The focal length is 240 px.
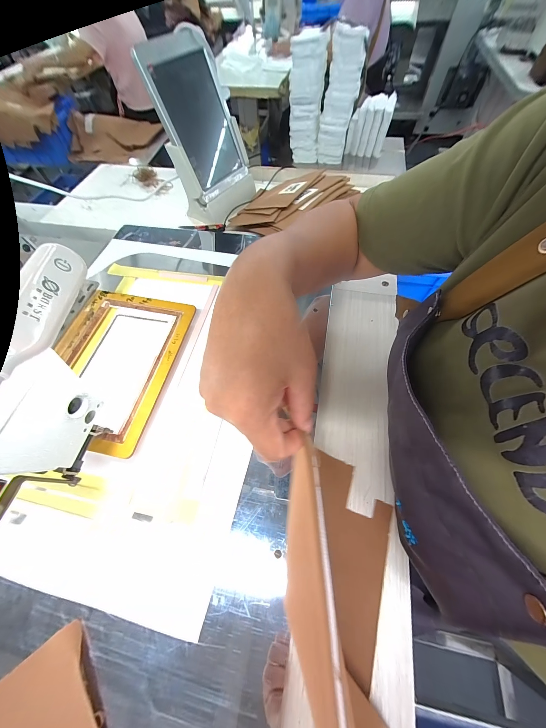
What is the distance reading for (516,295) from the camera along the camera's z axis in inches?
6.73

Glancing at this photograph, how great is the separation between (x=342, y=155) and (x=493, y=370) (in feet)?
5.32

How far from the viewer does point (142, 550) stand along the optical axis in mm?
252

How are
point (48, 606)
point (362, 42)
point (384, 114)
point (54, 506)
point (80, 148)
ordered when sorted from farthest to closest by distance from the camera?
1. point (80, 148)
2. point (384, 114)
3. point (362, 42)
4. point (54, 506)
5. point (48, 606)

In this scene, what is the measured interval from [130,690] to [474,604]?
28.7cm

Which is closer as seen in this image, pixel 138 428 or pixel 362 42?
pixel 138 428

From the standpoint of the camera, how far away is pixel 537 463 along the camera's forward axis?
148 millimetres

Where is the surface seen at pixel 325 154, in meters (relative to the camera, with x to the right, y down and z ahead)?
(0.278, -1.118, 1.287)

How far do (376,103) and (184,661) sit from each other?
6.513 feet

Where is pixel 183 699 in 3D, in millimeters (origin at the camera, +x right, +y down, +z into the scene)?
(-75, 283, 203)

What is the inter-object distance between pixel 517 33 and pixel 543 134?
2341 millimetres

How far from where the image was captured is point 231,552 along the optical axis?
0.811 feet

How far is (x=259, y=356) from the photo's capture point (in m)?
0.14

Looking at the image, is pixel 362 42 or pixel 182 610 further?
pixel 362 42

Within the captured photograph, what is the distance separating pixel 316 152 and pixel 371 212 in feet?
4.66

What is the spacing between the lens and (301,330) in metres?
0.15

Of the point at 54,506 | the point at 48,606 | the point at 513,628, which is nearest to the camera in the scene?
the point at 513,628

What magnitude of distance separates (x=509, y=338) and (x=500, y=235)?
0.267 feet

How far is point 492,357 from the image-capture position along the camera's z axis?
6.82 inches

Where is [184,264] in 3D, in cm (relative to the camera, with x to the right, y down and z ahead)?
(-16.9, -19.0, 45.9)

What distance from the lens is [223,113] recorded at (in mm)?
467

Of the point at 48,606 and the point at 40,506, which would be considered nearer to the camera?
the point at 48,606

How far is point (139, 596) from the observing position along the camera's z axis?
0.23 metres
